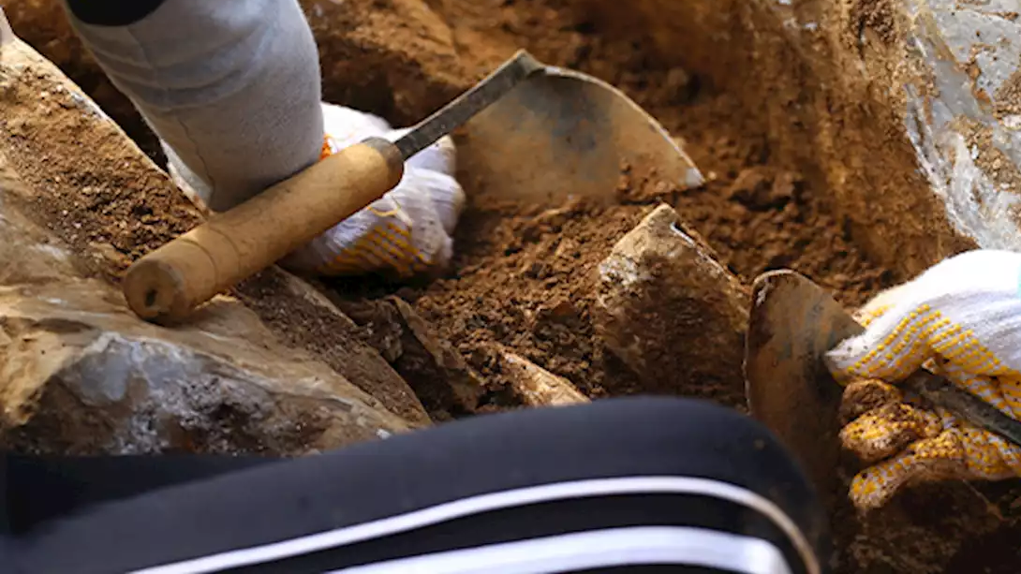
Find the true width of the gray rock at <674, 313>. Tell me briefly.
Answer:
Best guess: 102 millimeters.
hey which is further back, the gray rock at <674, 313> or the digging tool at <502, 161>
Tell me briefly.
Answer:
Farther: the digging tool
